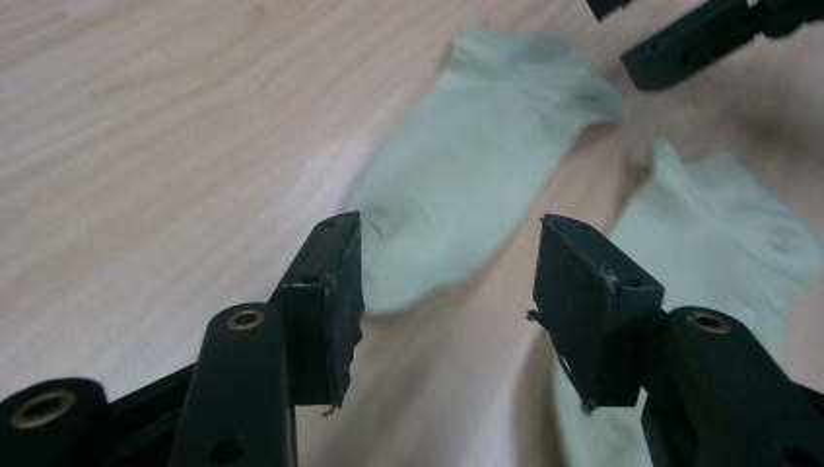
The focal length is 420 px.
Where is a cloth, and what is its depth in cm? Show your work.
Position in the image: (449, 181)
Edges: (405, 122), (515, 223)
Apparent span = √((515 − 405)² + (223 − 122)²) = 149 px
Physical span ≈ 7.2 cm
Distance = focal length × physical span ÷ apparent span = 420 × 7.2 ÷ 149 = 20.3 cm
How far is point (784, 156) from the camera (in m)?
0.23
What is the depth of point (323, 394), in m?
0.08
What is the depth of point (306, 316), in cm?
7.5
